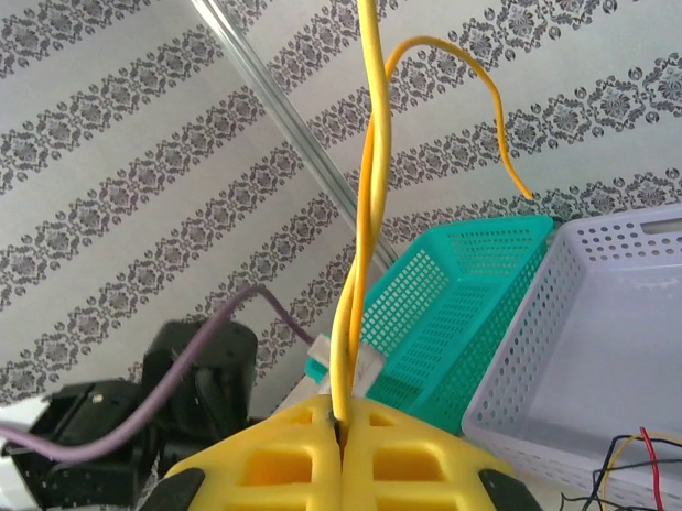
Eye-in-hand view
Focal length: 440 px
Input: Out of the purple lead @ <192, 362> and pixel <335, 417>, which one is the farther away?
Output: I think the purple lead @ <192, 362>.
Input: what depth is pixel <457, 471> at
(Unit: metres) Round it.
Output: The depth is 0.06 m.
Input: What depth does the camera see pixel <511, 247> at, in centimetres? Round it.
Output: Close to 66 cm.
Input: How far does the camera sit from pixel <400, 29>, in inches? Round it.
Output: Close to 24 in.
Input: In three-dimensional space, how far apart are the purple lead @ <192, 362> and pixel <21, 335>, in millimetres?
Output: They're about 579 mm apart.
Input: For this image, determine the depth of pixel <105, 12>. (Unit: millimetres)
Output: 743 mm.
